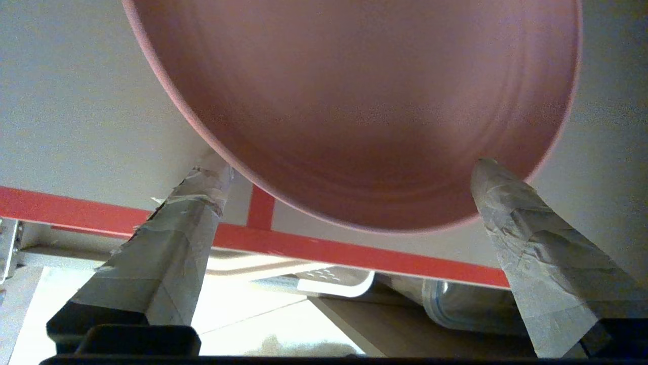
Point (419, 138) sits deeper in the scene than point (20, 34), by 0.039 meters.
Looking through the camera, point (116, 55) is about 0.103 meters away.
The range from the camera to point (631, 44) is 0.193 meters.
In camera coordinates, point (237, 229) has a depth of 0.117 meters.
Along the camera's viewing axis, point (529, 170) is 0.137 meters out.
